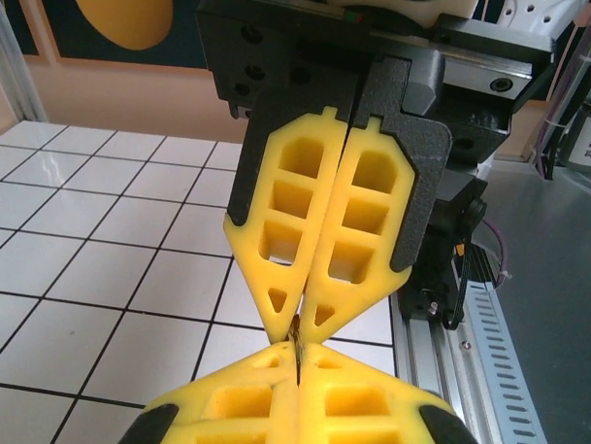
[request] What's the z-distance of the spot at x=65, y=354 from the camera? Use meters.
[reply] 0.382 meters
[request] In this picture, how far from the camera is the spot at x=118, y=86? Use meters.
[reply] 0.749 meters
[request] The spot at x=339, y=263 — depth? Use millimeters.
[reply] 110 millimeters
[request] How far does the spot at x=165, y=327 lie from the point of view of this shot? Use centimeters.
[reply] 41.3 centimeters
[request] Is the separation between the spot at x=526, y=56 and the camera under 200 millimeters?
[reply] yes
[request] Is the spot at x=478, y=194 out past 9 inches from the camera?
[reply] yes
